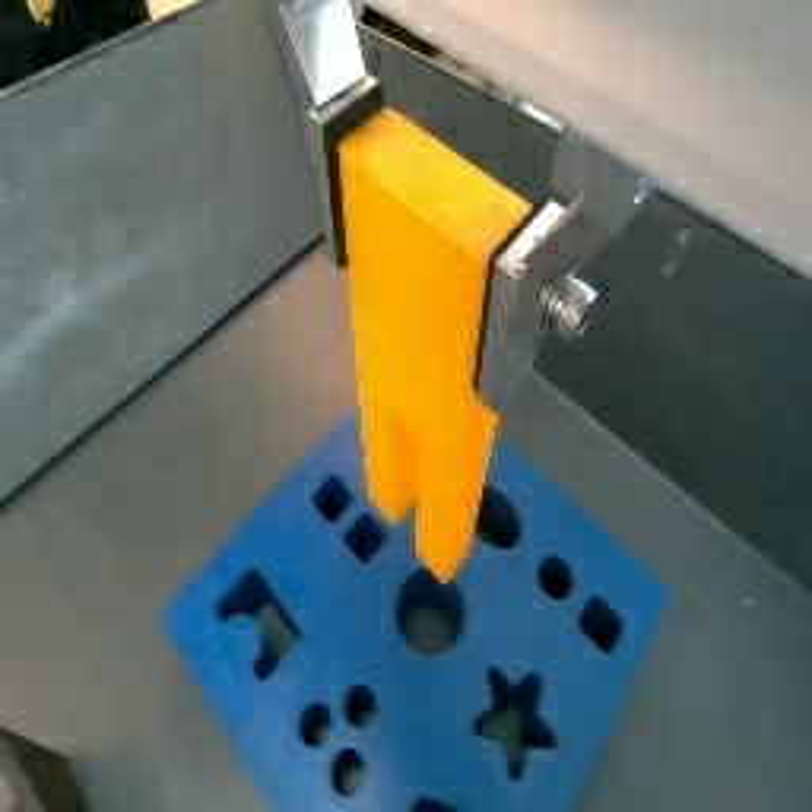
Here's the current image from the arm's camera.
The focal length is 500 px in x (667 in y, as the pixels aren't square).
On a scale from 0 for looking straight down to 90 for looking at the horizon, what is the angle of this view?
about 38 deg
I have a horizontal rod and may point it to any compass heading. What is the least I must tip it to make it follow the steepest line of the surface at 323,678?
about 1 deg
